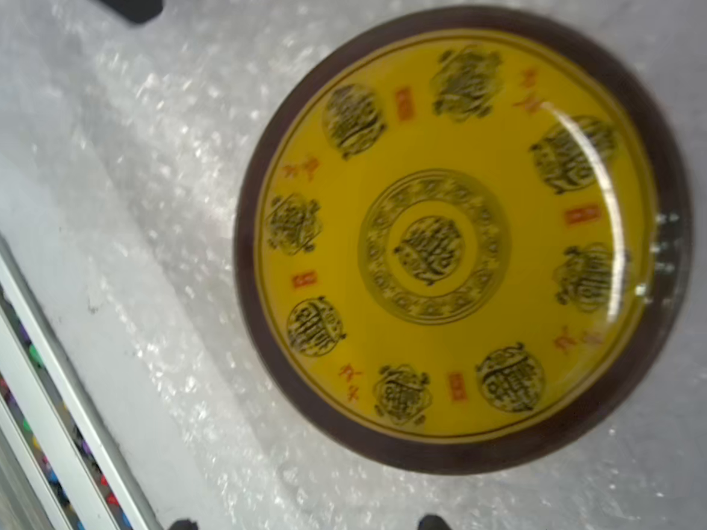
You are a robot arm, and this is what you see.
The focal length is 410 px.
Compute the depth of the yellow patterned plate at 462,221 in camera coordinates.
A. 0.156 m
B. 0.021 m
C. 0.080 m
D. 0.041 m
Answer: A
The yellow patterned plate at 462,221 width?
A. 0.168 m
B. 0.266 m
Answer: A
